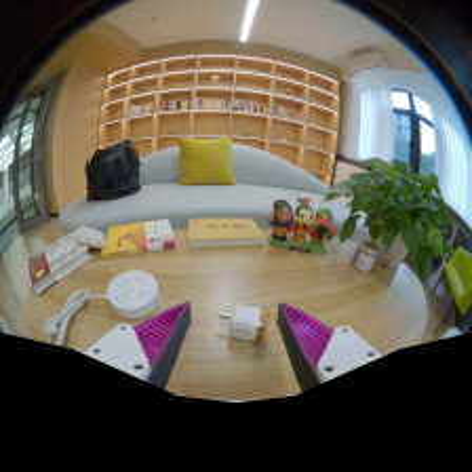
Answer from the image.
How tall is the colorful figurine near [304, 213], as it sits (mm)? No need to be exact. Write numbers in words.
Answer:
one hundred thirty millimetres
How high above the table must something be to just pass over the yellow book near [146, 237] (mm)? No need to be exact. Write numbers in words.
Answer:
twenty-one millimetres
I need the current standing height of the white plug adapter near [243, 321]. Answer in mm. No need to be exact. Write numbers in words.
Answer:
fifty-two millimetres
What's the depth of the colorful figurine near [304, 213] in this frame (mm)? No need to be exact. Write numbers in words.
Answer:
four hundred seventy-nine millimetres
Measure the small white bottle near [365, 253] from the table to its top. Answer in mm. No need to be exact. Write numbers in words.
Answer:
seventy-one millimetres
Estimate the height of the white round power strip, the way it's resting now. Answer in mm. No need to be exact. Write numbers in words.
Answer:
thirty-one millimetres
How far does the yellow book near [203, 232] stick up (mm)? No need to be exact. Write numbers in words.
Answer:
twenty-five millimetres
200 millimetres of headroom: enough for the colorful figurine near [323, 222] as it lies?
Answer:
yep
